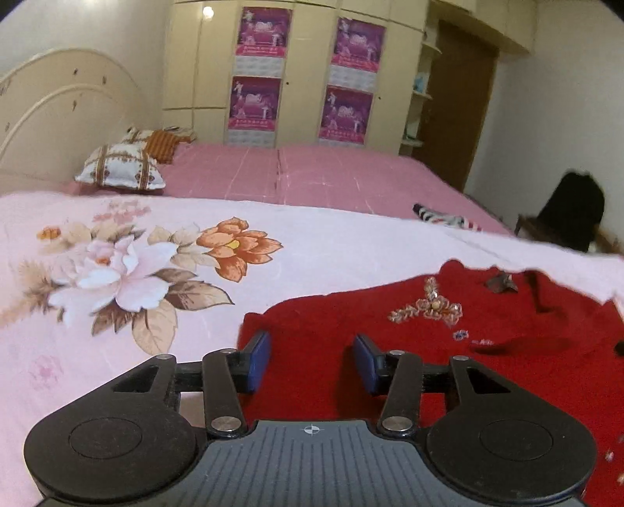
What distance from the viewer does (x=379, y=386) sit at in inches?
3.80

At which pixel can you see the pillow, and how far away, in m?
(120, 171), 0.847 m

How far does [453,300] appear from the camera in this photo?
0.206 metres

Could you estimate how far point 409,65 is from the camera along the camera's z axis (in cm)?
185.7

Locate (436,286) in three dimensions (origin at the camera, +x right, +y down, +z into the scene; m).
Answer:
(0.094, 0.010, 0.216)

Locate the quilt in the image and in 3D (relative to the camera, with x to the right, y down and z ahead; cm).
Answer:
(155, 273), at (-11.1, 0.0, 18.5)

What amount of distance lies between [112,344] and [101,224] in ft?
0.497

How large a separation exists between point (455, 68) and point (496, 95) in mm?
633

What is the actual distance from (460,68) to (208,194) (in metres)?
2.888

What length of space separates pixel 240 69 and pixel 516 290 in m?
2.300

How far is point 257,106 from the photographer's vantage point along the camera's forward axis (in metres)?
1.965

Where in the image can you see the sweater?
(429, 341)

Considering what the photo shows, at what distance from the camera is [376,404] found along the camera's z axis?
0.116 m

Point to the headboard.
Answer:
(58,116)

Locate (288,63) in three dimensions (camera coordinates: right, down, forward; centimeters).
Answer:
(-19.8, -156.6, 178.7)

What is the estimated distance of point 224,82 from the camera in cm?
180.4

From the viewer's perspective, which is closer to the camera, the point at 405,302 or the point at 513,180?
the point at 405,302

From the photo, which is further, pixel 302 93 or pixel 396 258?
pixel 302 93

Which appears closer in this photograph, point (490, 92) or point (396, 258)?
point (396, 258)

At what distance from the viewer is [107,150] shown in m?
0.863

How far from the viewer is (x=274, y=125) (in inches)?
81.63
